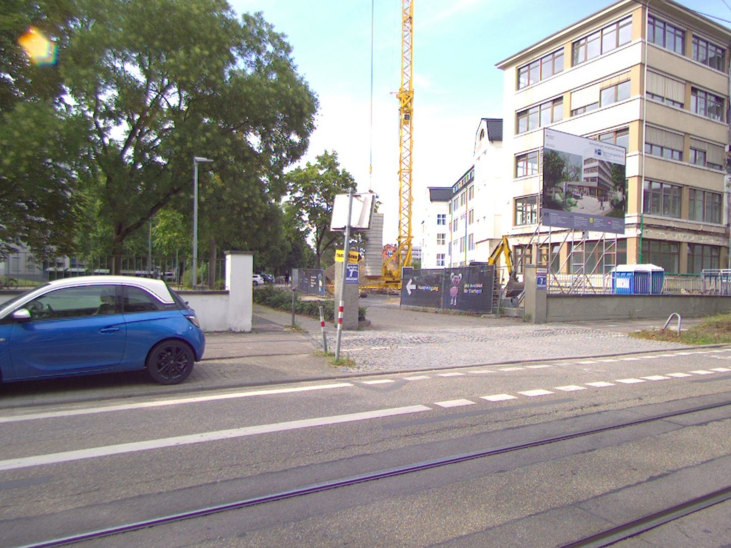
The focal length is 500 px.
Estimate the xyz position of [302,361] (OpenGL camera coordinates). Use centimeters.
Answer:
(-109, -147, -865)

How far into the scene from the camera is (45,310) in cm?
636

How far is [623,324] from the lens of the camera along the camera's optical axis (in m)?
16.8

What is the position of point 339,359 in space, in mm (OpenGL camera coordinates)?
(-476, -1487, -8963)

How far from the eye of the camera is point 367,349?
33.2 ft

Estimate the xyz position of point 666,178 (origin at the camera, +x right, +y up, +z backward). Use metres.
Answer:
(22.57, 6.89, -37.26)

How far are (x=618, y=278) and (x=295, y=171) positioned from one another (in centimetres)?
2644

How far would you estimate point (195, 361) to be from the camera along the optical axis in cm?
841

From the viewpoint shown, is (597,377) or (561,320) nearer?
(597,377)

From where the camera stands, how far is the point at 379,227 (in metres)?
41.1

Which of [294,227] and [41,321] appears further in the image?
[294,227]

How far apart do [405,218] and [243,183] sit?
25503 millimetres

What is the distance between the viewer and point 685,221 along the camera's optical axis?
38415 mm

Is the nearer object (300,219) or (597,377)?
(597,377)

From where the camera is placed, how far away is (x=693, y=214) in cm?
4010

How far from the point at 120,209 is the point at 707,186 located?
43.2 meters

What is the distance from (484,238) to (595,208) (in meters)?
40.0

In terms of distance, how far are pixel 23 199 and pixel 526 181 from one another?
37.7 meters

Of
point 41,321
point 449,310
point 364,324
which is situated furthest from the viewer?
point 449,310

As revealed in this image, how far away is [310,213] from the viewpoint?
4206 cm

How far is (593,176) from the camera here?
19838 millimetres

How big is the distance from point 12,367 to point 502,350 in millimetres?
8824

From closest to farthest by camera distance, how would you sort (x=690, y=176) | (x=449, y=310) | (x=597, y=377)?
(x=597, y=377)
(x=449, y=310)
(x=690, y=176)
